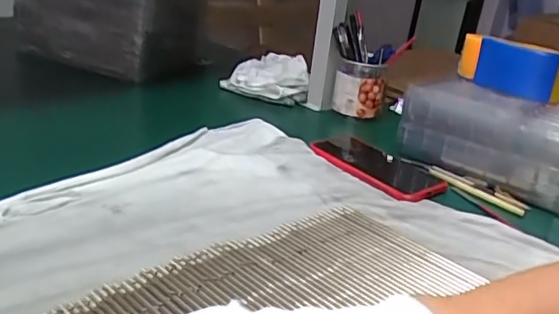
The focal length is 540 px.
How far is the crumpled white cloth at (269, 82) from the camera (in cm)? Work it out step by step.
Endpoints: (219, 81), (308, 87)
Physical size ~ 15.2 cm
Size in the image = sqrt((308 - 219)**2 + (87 - 81)**2) = 89 px
Depth = focal length * physical size / size in the image = 540 * 15.2 / 89 = 92.2 cm
